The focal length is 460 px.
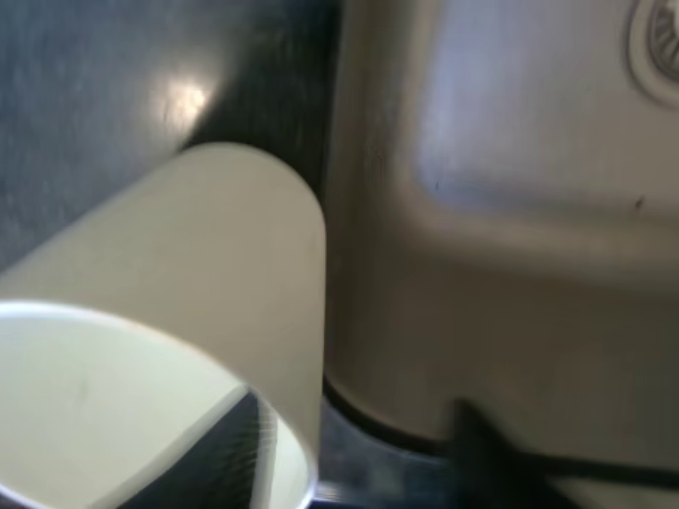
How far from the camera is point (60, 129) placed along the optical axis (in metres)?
0.153

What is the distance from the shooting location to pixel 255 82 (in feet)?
0.453

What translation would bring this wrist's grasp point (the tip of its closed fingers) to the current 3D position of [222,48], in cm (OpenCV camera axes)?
(-3.8, -9.0, 3.5)

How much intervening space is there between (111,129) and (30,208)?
0.049m

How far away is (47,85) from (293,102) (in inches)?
3.00

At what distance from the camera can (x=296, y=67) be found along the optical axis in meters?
0.134

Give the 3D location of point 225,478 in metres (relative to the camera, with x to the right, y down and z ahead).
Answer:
(-0.019, 0.038, 0.078)

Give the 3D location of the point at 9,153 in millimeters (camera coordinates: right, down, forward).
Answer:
(-111, -34, 160)

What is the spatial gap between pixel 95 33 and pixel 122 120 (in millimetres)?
25

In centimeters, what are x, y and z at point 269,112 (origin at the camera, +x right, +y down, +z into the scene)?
(-2.1, -4.3, 14.3)

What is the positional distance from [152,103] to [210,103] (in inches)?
0.72

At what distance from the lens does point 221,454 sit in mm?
81

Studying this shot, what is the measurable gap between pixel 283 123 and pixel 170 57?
0.121ft

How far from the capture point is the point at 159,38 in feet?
0.442

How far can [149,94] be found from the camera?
5.66 inches

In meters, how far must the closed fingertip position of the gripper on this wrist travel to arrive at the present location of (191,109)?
0.102

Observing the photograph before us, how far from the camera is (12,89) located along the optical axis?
14.8 cm

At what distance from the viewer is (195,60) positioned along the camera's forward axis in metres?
0.137

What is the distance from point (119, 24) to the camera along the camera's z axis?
0.439ft

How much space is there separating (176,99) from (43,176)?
0.060 meters
